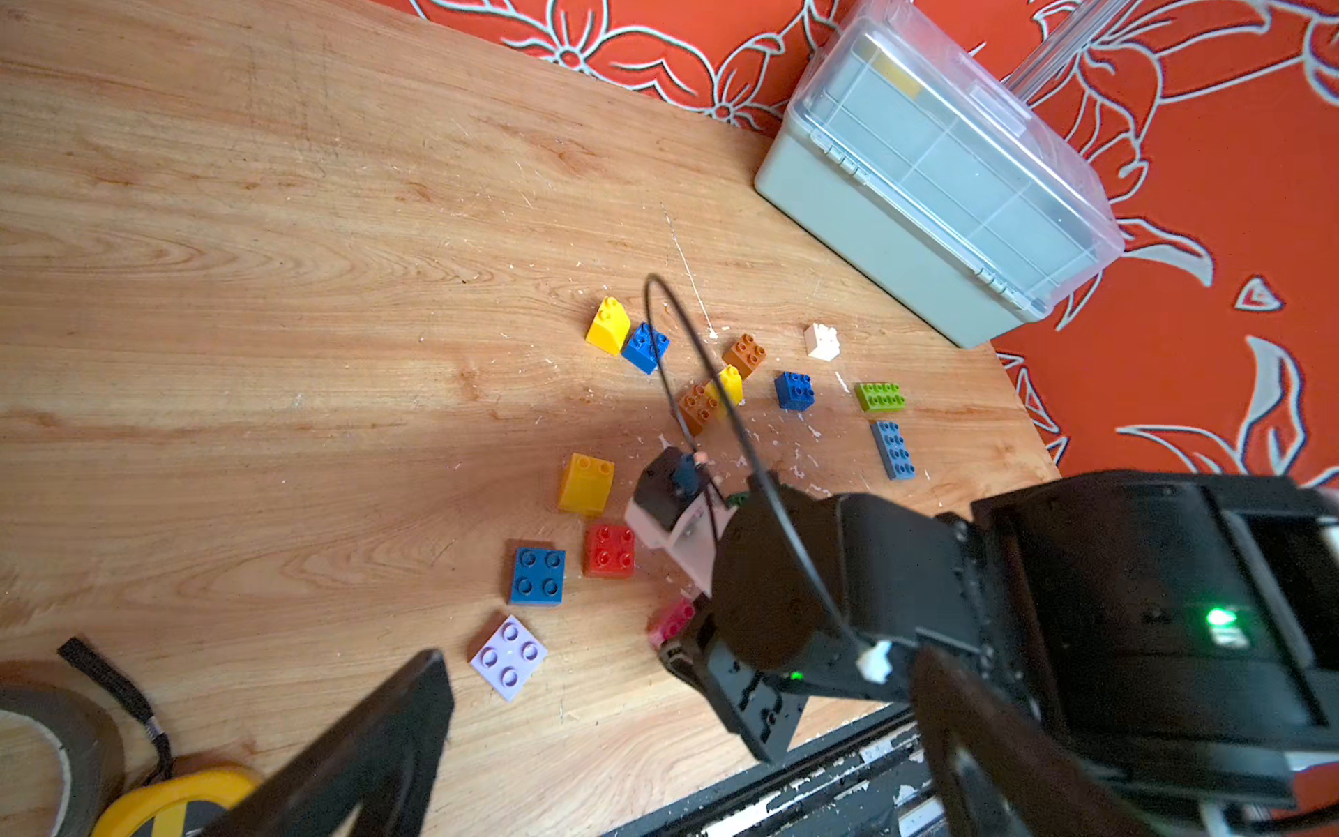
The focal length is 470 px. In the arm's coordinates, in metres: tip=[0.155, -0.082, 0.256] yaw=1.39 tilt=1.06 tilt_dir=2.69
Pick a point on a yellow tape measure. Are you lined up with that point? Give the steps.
Yellow tape measure: pixel (169, 809)
Going straight down, the gripper lands at: (512, 688)
Offset right in the picture ~ -0.135 m
Offset up in the picture ~ -0.042 m
Picture right, in the arm's axes = (cos(yaw), sin(yaw)) = (cos(1.39), sin(1.39)) = (0.180, 0.984)
Picture up, in the arm's axes = (-sin(yaw), cos(yaw)) = (-0.984, 0.180)
Move = offset right * picture right + offset up * picture up = -0.135 * (0.180, 0.984) + (-0.042) * (-0.984, 0.180) = (0.017, -0.140) m
New position = tip + move = (0.155, -0.082) + (0.017, -0.140) = (0.172, -0.222) m
Distance to move = sqrt(0.017**2 + (-0.140)**2) = 0.141 m
Lined up (within 0.02 m)? 0.141 >= 0.02, so no
